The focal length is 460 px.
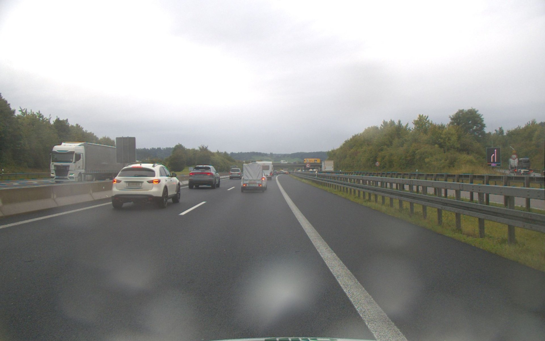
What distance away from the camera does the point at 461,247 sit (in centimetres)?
913

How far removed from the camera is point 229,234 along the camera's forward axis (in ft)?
35.2

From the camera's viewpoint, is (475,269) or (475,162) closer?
(475,269)

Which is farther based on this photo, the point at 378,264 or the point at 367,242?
the point at 367,242

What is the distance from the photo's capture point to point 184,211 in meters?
15.9

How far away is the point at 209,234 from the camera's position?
35.0ft

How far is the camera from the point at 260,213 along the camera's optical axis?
1592 cm

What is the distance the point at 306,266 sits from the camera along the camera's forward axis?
7.20m

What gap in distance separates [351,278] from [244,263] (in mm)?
1827

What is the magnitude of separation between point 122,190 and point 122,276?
1020cm

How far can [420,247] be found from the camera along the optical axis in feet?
29.8

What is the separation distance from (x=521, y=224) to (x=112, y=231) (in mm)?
9004

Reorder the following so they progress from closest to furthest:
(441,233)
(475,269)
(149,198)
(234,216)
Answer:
(475,269), (441,233), (234,216), (149,198)

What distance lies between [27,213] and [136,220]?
162 inches

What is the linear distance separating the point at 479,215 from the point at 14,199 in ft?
43.4

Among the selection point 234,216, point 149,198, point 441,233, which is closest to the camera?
point 441,233

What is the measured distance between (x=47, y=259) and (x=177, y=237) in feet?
9.84

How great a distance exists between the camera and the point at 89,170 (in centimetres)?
4949

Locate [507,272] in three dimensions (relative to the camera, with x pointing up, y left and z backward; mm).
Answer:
(-1520, -3499, -6952)

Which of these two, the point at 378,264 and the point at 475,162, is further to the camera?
the point at 475,162

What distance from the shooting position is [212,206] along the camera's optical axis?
18.6m

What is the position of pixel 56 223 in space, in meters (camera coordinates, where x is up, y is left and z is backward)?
(-1.44, 5.98, -12.47)

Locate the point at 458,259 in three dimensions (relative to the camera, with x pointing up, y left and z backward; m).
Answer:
(-1.51, -3.14, -7.93)
